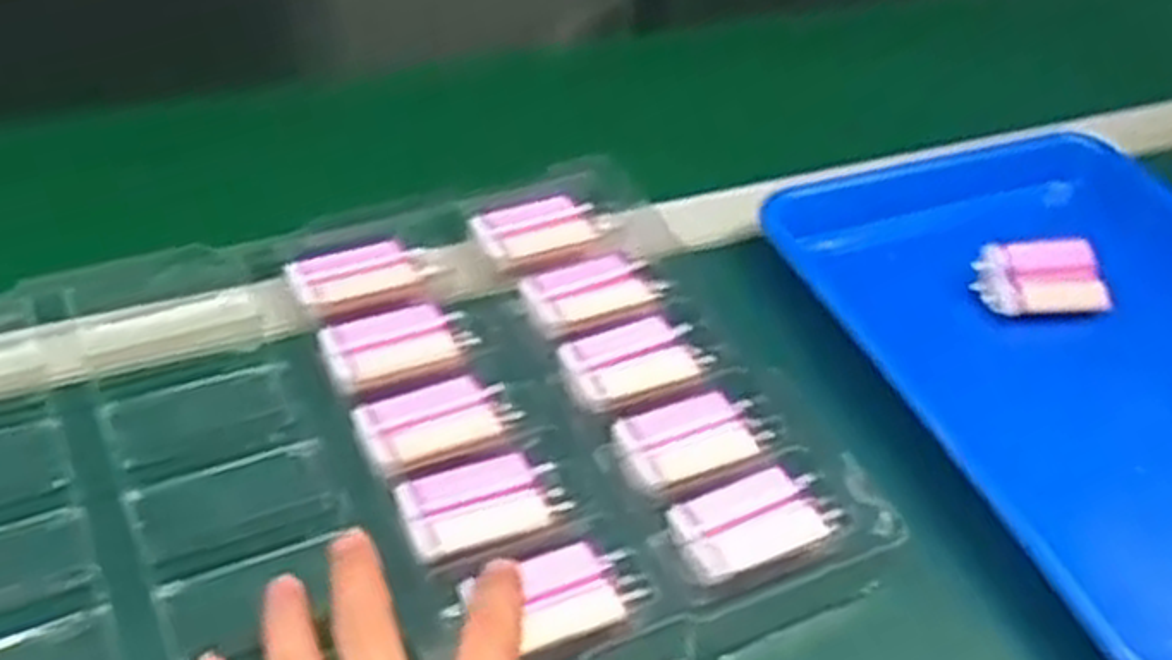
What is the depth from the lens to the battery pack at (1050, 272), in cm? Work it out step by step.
Edge pixels: (969, 288), (1105, 281)
True size parallel to the image plane ~ 7.3 cm
Size in the image = sqrt((1105 - 969)**2 + (288 - 281)**2) = 136 px
Focal length ~ 1250 px
Distance = focal length * true size / size in the image = 1250 * 7.3 / 136 = 67.1 cm
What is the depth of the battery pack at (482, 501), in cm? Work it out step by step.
Edge pixels: (409, 536), (562, 488)
True size parallel to the image plane ~ 6.8 cm
Size in the image = sqrt((562 - 409)**2 + (536 - 488)**2) = 160 px
Distance = focal length * true size / size in the image = 1250 * 6.8 / 160 = 53.1 cm
